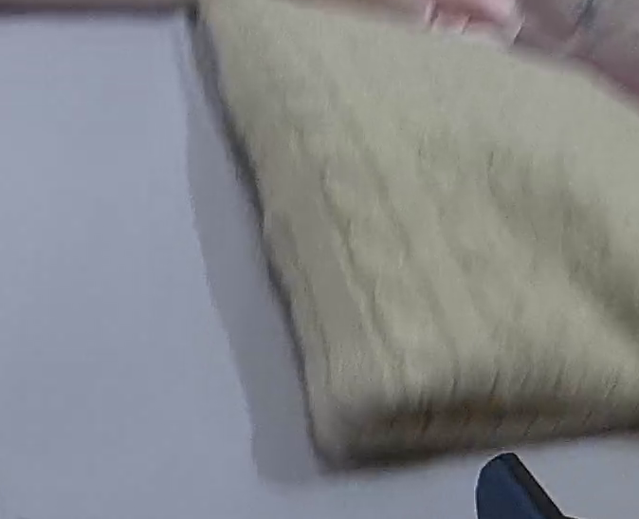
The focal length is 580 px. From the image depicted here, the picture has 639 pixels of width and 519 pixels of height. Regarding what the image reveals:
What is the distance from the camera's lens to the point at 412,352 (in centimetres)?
12.1

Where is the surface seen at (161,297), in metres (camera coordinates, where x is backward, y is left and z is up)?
(-0.166, 0.046, -0.011)

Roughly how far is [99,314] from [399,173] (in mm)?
91

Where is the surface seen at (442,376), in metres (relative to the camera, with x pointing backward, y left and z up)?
(-0.120, -0.026, -0.024)

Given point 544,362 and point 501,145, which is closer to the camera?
point 544,362

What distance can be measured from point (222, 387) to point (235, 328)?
0.066ft

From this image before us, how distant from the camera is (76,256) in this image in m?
0.166

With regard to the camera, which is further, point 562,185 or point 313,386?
point 562,185

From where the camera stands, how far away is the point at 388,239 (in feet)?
0.451

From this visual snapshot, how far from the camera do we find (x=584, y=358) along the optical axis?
143 mm

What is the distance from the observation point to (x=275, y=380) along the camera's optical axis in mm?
160

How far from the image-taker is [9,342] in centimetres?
14.0

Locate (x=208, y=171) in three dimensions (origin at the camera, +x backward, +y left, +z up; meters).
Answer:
(-0.210, 0.040, 0.032)

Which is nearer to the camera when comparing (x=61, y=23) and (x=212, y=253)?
(x=212, y=253)

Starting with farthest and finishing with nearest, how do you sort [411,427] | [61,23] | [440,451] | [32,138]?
[61,23] > [32,138] > [440,451] > [411,427]

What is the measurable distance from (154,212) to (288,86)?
0.202ft

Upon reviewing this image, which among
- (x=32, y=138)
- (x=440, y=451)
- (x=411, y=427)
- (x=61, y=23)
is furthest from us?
(x=61, y=23)

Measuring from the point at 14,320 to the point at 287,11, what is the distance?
0.146 m

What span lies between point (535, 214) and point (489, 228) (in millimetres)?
19

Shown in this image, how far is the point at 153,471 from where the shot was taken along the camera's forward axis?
0.131 metres

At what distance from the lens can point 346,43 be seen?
0.626ft

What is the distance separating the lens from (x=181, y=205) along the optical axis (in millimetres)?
194

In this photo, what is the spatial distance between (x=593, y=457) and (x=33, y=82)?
0.260 meters
